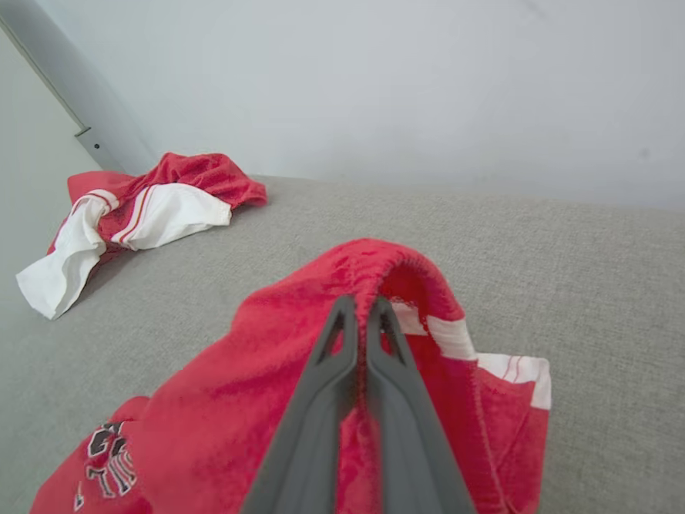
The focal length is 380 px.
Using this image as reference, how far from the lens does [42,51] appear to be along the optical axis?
2.866ft

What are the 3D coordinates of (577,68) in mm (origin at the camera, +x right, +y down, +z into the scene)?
(257, -207, 392)

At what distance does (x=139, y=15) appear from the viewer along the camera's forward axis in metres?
0.71

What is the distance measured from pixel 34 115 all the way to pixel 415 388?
1.11 m

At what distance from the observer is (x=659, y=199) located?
44.2cm

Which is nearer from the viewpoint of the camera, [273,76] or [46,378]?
[46,378]

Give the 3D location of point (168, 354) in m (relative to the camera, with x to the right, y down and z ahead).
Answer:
(-0.121, 0.069, 0.274)

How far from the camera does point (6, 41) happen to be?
799 millimetres

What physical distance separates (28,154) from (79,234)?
70.1 cm

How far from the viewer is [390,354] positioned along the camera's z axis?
8.8cm

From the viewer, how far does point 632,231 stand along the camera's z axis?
23.3 centimetres

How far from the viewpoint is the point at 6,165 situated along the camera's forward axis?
838mm

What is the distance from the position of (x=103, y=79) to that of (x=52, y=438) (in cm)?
96.2

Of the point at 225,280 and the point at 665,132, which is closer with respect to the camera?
the point at 225,280

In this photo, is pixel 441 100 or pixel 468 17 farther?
pixel 441 100

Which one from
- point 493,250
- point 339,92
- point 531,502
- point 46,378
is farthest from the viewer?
point 339,92

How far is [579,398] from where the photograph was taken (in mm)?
167

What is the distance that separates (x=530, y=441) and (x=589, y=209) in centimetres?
18.5

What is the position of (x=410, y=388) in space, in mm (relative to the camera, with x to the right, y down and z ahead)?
(13, 25, 72)

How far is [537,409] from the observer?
166 millimetres

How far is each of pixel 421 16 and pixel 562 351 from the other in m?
0.43

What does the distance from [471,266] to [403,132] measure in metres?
0.39

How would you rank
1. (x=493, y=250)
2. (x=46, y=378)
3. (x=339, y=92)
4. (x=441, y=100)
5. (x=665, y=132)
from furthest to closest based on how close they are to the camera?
(x=339, y=92) > (x=441, y=100) > (x=665, y=132) > (x=46, y=378) > (x=493, y=250)
